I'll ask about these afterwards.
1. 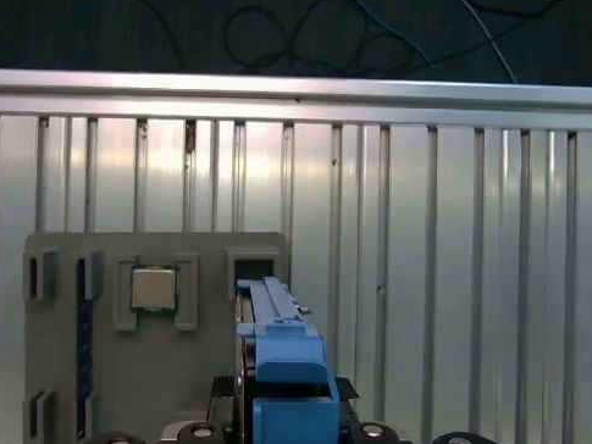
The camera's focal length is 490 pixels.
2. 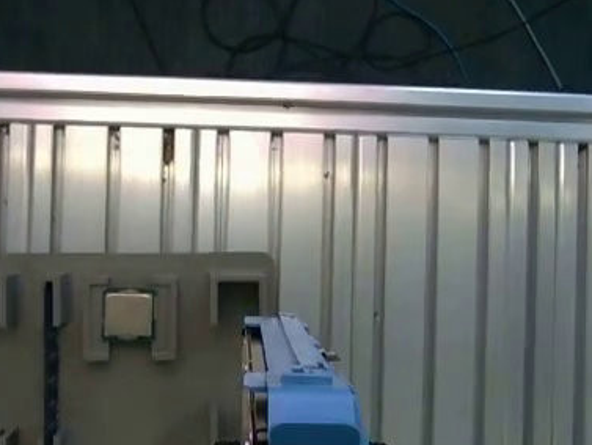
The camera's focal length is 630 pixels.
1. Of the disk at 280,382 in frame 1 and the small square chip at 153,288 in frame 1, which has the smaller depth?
the disk
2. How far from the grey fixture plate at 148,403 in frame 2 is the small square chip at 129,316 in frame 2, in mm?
Somewhere around 66 millimeters.
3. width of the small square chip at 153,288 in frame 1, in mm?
Somewhere near 35 millimeters.
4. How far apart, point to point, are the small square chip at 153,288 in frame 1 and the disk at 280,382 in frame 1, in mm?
I get 263 millimeters.
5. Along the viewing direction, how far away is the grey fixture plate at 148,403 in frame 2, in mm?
Its depth is about 445 millimeters.
